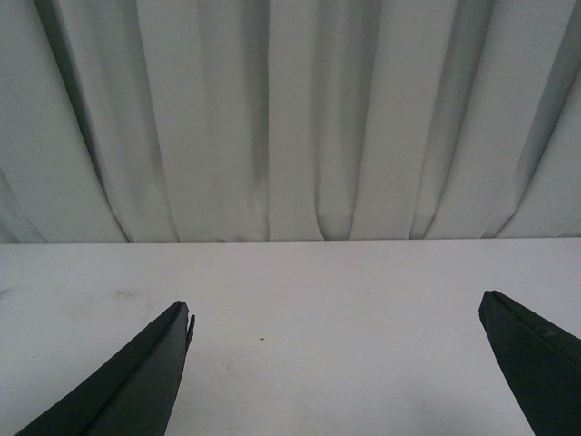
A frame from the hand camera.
Operator: What's the depth of the spot at column 0, row 210 in this frame? Give it in millimetres. Leave out the unit.
Robot: 554
Operator: Of the spot at column 411, row 299 and the spot at column 452, row 227, which one is farther from the camera?
Robot: spot at column 452, row 227
Operator: So is the spot at column 487, row 188 further from the camera than 400mm, would you say? Reply YES or NO.
Robot: YES
Operator: How far does the camera sit from the spot at column 479, row 254? Give it in millimetres. Leave out the unit.
Robot: 570
Operator: Compute the depth of the spot at column 446, row 270 in camera coordinates. Give it in millimetres. Leave out the unit.
Robot: 538
Operator: Please report the distance between the lens and the spot at column 408, row 278. Give it in millimetres. Leave out the unit.
Robot: 520
